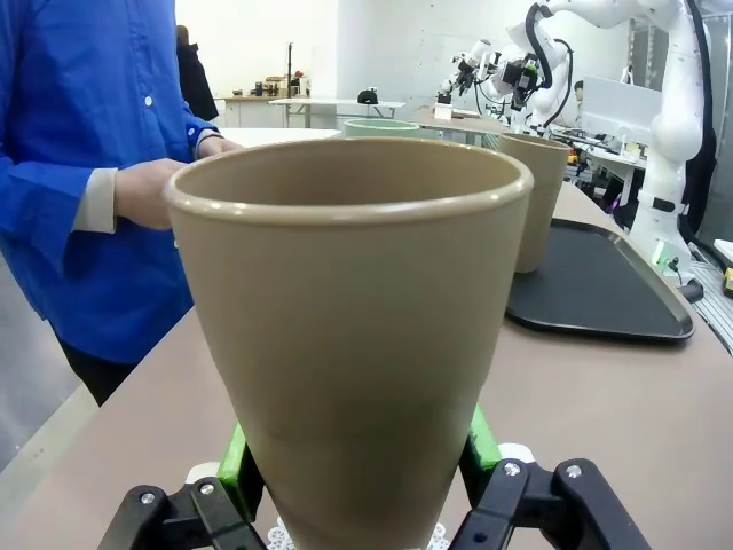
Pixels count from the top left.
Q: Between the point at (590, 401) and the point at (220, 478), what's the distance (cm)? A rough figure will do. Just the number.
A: 29
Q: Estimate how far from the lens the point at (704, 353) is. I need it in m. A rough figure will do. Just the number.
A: 0.33
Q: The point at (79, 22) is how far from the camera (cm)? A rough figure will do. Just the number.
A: 34
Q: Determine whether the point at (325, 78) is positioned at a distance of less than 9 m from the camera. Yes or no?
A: Yes
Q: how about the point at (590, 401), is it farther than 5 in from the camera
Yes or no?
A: Yes
